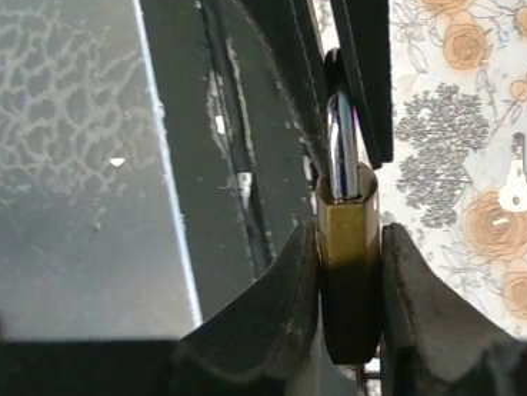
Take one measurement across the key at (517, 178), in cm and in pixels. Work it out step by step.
Physical size ≈ 4.4 cm
Edge pixels: (517, 133), (517, 212)
Size in pixels = 212 - 133 = 79 px
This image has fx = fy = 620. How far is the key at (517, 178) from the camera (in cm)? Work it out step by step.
Depth = focal length * physical size / size in pixels = 620 * 4.4 / 79 = 34.5 cm
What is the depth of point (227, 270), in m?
0.444
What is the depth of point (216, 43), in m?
0.451
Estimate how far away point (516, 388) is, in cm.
3.4
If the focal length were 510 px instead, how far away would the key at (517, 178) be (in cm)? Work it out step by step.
Depth = focal length * physical size / size in pixels = 510 * 4.4 / 79 = 28.4 cm
